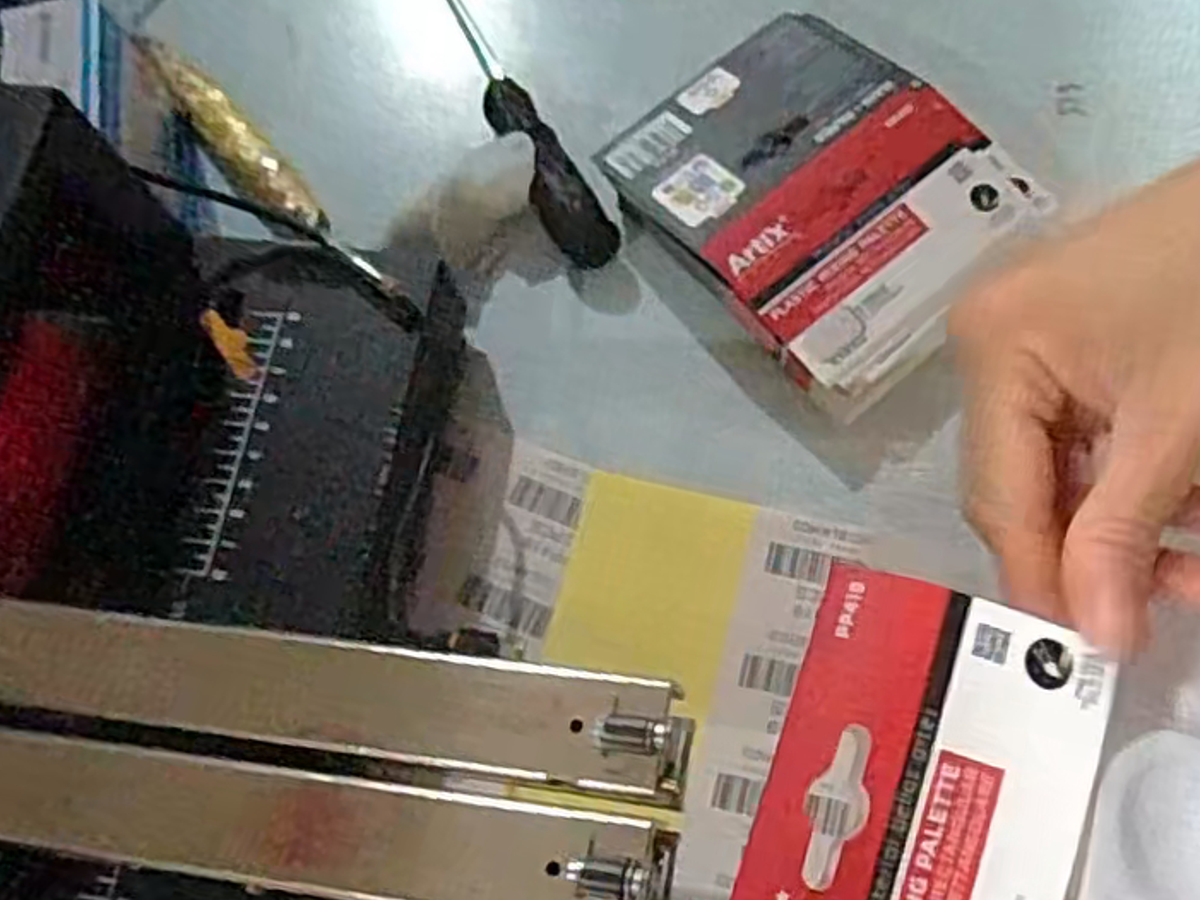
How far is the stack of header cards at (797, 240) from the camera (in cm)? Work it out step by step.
Opposite edges: (680, 86), (940, 348)
Real size ≈ 13.6 cm
Size in the image = √((940 − 680)² + (348 − 86)²) = 369 px
Focal length ≈ 1030 px
Depth = focal length × real size / size in the image = 1030 × 13.6 / 369 = 38.0 cm
